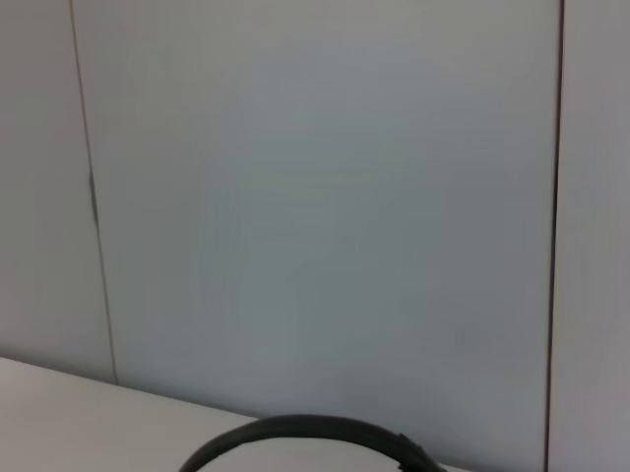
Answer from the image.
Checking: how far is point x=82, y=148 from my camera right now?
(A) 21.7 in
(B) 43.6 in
(A)
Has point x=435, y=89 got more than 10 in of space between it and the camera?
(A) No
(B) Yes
(B)
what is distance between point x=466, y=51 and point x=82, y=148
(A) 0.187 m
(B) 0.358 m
(B)
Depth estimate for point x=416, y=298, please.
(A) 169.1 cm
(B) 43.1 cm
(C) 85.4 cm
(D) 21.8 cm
(B)
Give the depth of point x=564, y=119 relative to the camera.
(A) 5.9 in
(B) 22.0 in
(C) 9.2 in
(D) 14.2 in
(D)
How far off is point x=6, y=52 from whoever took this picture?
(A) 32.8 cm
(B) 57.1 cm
(B)
